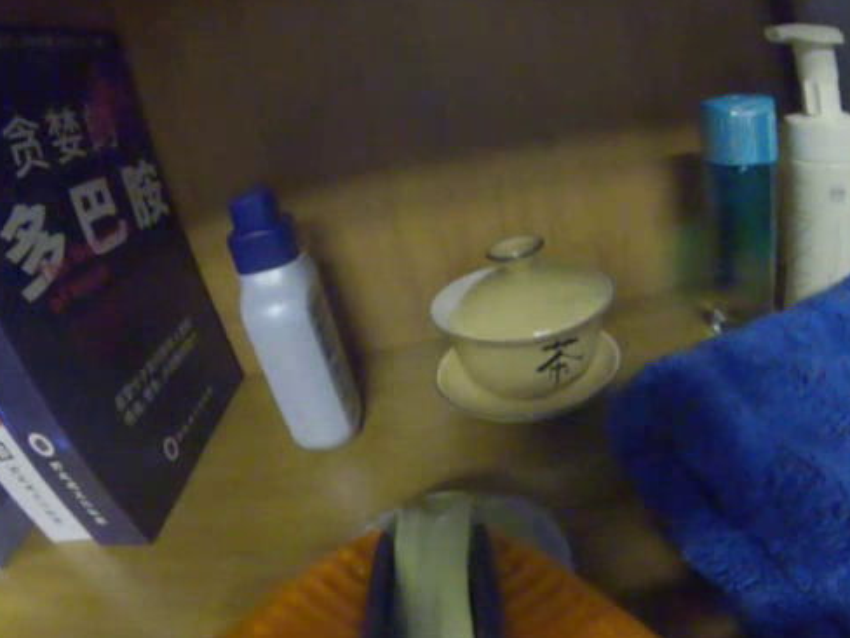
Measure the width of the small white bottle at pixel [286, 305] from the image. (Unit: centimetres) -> 3.6 cm
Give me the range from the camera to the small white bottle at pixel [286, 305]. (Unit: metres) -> 0.230 m
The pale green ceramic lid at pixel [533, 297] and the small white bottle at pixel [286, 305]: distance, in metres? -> 0.102 m
